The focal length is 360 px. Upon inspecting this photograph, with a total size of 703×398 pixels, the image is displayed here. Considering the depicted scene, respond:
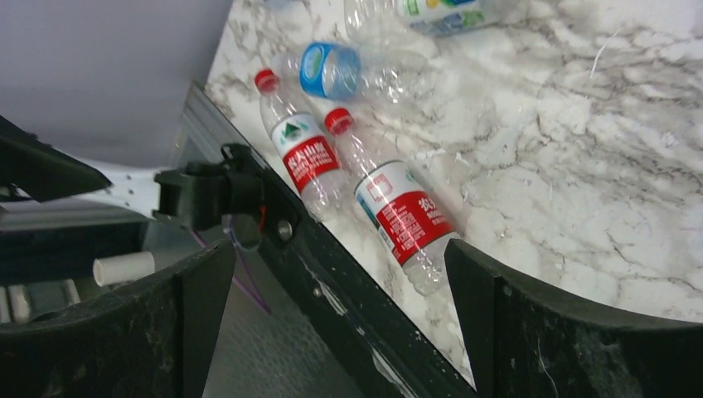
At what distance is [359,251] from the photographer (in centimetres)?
44.4

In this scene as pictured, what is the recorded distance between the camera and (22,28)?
0.490 m

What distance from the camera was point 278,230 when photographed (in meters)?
0.532

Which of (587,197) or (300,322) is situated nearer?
(587,197)

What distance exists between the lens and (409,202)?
1.105 feet

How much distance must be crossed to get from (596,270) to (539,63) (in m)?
0.181

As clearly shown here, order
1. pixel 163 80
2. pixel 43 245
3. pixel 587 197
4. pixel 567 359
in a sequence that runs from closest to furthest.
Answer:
pixel 567 359 < pixel 587 197 < pixel 163 80 < pixel 43 245

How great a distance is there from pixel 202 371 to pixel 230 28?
24.27 inches

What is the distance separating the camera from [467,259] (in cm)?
12.0

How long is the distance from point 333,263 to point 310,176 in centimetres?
12.9

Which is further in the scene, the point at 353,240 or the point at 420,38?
the point at 353,240

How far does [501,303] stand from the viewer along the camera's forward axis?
0.308ft

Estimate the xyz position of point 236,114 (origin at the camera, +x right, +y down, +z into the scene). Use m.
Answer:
(-0.197, -0.145, 0.600)

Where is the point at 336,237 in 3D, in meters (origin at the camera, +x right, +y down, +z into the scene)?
(-0.024, 0.047, 0.472)

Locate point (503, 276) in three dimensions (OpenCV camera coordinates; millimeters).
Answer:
(42, 21, 100)

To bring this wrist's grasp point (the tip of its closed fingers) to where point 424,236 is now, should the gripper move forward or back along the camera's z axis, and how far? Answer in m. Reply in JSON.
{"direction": "forward", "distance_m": 0.173}

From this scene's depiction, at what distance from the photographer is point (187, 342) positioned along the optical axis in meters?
0.107

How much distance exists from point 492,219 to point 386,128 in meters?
0.155

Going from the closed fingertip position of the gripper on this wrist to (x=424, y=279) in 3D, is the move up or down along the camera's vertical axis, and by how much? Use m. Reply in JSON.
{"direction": "down", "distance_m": 0.053}

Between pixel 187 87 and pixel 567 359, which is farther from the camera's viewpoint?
pixel 187 87

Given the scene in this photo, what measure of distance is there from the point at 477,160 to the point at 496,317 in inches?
10.72

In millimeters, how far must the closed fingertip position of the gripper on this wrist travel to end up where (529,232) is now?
237

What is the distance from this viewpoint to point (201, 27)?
631 mm

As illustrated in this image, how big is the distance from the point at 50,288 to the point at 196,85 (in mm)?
2010

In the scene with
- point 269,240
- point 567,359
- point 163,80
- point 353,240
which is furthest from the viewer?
point 163,80

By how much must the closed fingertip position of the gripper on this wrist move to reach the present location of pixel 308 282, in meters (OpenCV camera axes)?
(-0.056, 0.094, 0.350)

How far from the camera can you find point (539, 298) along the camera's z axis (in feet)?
0.273
